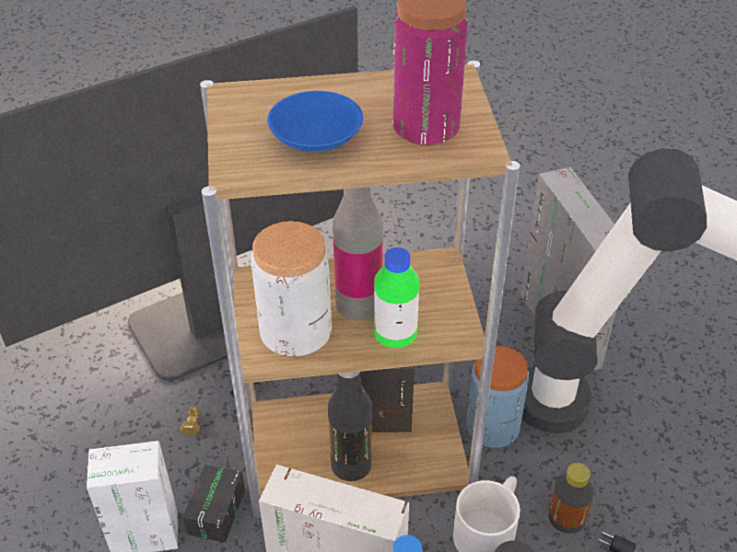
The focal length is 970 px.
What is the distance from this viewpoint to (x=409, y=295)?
1.133 meters

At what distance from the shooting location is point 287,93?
1.078 meters

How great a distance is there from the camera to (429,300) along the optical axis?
124.9 centimetres

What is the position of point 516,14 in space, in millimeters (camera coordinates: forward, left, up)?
(2358, -360, 638)

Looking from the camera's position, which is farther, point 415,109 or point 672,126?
point 672,126

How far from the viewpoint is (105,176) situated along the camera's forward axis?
1.330 meters

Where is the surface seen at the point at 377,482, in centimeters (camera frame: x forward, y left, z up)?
(139.0, -1.3, -29.7)

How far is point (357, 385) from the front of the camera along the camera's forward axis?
4.172 feet

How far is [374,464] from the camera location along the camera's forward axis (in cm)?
141.3

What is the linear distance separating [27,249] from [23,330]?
14.8 cm

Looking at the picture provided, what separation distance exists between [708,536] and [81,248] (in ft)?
3.179

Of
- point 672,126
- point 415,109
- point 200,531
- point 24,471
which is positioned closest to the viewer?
point 415,109

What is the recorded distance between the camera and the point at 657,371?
1.552 metres

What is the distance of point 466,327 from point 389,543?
0.281 m

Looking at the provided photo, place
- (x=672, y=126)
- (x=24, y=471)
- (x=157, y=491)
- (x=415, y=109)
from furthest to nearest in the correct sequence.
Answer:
(x=672, y=126) > (x=24, y=471) > (x=157, y=491) > (x=415, y=109)

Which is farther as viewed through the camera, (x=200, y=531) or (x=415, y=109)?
(x=200, y=531)

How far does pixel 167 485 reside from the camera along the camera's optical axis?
128.7cm

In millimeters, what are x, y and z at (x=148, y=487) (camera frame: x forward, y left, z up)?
(1220, 277, -266)

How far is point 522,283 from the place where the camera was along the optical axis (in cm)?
165.5

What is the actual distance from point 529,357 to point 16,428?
2.659 feet

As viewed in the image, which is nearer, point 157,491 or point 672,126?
point 157,491

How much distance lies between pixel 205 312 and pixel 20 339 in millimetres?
286

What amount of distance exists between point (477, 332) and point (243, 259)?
25.60 inches
